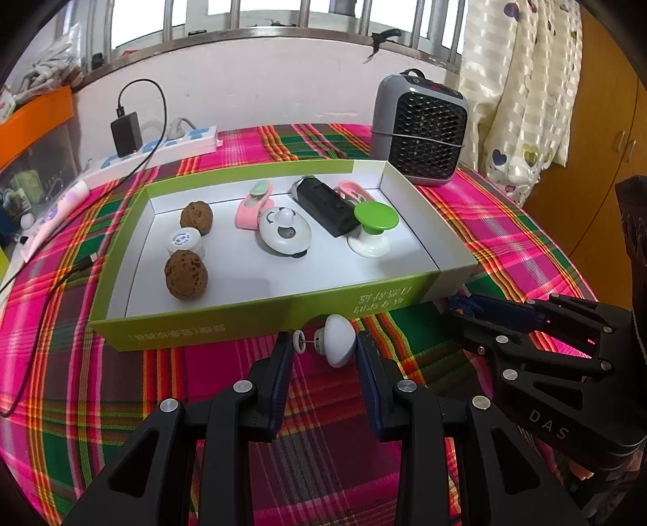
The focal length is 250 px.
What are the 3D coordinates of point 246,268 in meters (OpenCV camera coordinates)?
(-0.054, -0.005, 0.166)

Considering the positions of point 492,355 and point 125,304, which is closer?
point 492,355

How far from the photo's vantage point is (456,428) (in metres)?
0.062

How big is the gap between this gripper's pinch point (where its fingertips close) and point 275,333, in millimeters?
28

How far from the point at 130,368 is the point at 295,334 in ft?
0.349

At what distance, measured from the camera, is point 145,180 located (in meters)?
0.255

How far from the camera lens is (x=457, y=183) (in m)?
0.314

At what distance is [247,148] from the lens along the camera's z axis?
0.322m

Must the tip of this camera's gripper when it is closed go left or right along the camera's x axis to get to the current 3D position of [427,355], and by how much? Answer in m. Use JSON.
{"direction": "right", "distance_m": 0.062}

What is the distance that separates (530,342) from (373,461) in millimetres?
98

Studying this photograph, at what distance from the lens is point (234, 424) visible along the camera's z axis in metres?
0.059

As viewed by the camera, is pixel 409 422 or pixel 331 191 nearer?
pixel 409 422

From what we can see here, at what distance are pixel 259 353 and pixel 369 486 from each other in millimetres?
92

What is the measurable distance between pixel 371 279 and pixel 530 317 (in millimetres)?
113

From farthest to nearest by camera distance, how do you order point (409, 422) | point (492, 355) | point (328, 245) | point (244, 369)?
1. point (328, 245)
2. point (244, 369)
3. point (492, 355)
4. point (409, 422)

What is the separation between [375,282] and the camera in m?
0.124

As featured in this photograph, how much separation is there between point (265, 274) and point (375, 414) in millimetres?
119

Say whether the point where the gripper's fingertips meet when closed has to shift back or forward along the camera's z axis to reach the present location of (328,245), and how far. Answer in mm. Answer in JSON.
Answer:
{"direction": "forward", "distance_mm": 58}

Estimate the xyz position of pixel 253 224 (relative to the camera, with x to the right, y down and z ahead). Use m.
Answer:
(-0.053, -0.038, 0.183)

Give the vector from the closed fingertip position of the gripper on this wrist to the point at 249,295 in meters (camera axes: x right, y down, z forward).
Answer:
(-0.047, -0.022, 0.022)

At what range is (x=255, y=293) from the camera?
0.505 feet

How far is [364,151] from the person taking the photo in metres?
0.343

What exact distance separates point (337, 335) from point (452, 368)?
3.18 inches

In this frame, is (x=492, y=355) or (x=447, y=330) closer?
(x=492, y=355)

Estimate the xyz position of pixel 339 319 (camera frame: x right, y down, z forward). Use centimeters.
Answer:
(0.7, 2.1, 11.5)

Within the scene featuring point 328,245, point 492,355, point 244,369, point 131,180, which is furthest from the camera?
point 131,180

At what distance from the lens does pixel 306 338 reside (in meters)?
0.137
